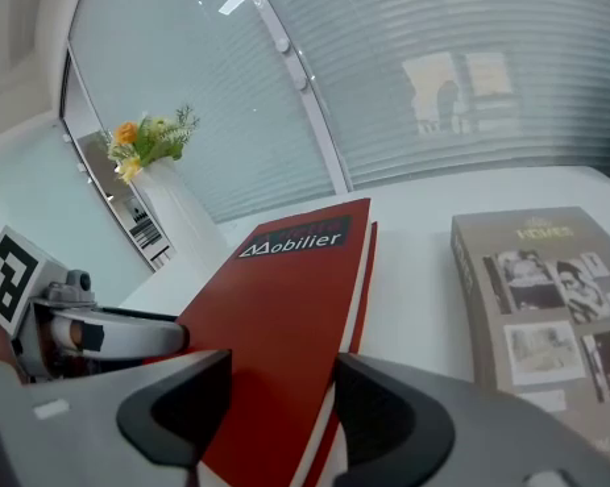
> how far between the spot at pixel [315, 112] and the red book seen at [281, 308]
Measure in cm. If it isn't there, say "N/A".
45.2
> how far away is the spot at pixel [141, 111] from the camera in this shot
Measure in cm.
56.9
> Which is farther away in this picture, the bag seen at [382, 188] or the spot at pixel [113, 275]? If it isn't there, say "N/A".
N/A
